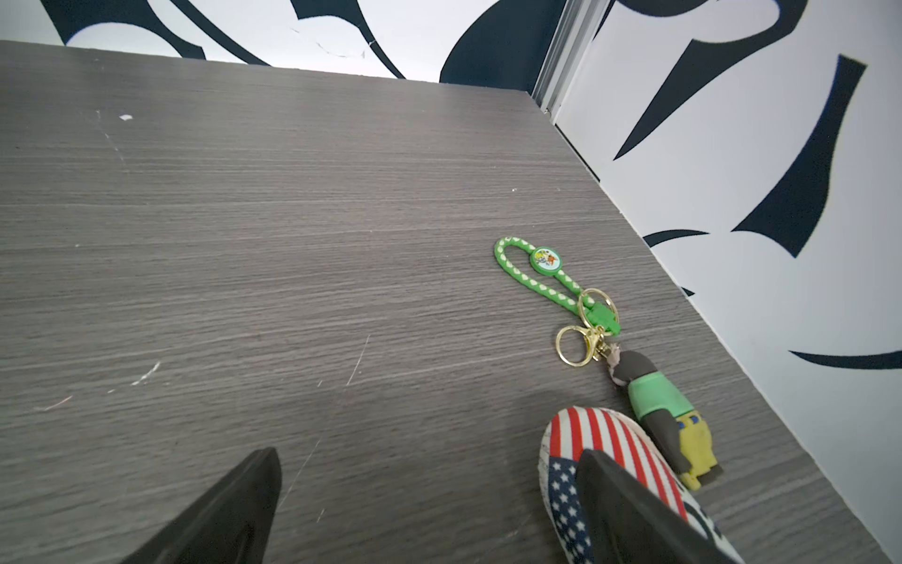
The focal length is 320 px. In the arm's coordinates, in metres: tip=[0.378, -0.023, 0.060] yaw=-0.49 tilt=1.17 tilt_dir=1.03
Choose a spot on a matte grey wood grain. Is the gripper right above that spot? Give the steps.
Matte grey wood grain: pixel (249, 230)
Where the gripper would land: (421, 495)
Error right in the picture ≈ -0.117 m
Error up in the picture ≈ 0.132 m
Picture right, in the arm's axes = (cos(yaw), sin(yaw)) = (cos(-0.49), sin(-0.49)) = (0.882, -0.471)
Picture up, in the arm's axes = (-sin(yaw), cos(yaw)) = (0.471, 0.882)
Move = error right × picture right + error up × picture up = -0.117 × (0.882, -0.471) + 0.132 × (0.471, 0.882) = (-0.041, 0.172) m
Target = tip + move = (0.378, -0.023) + (-0.041, 0.172) = (0.337, 0.149) m
Distance to move = √((-0.041)² + 0.172²) = 0.177 m
Lined up (within 0.02 m)? 0.177 ≥ 0.02, so no
